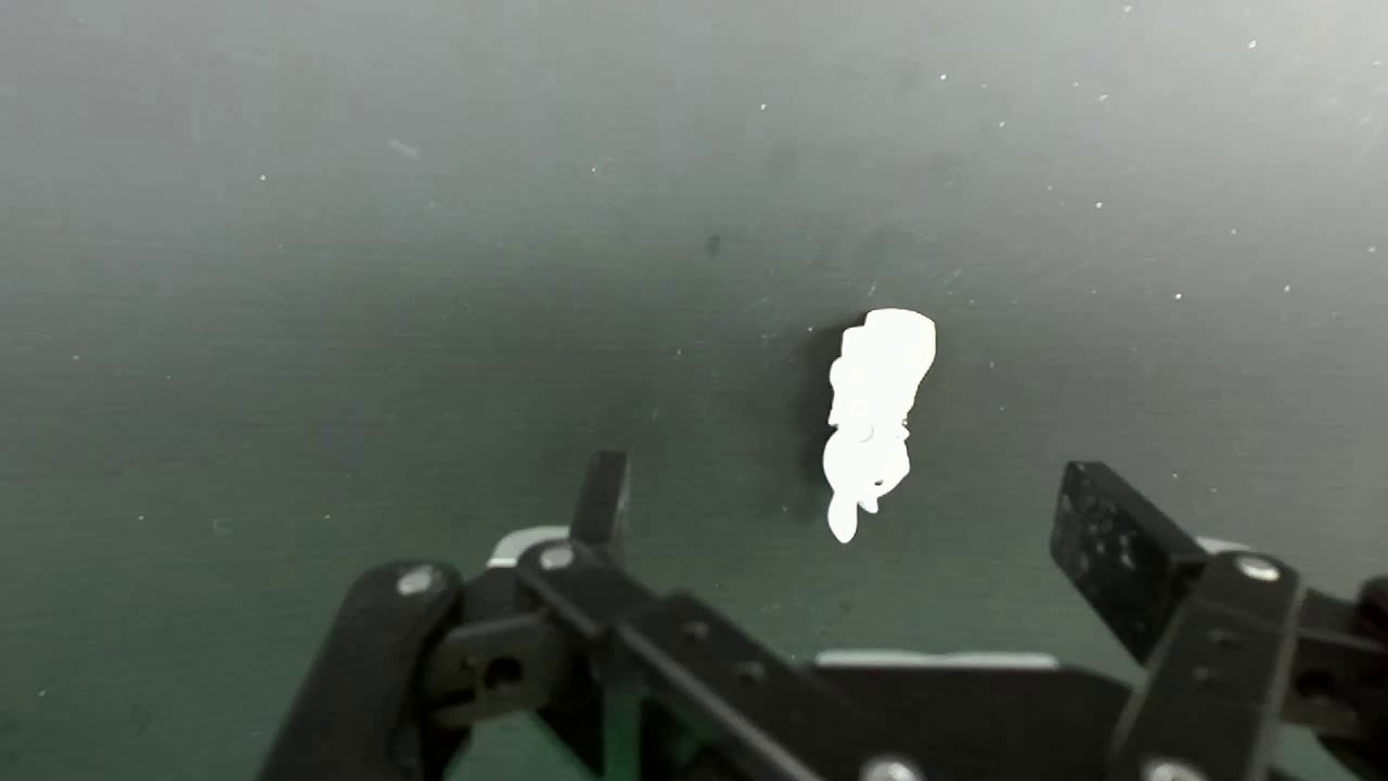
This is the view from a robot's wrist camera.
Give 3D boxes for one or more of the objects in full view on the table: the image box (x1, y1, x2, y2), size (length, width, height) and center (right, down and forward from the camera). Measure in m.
white figurine: [824, 309, 936, 543]; [0.096, 0.037, 0.026]; [0.070, 0.012, 0.326] m

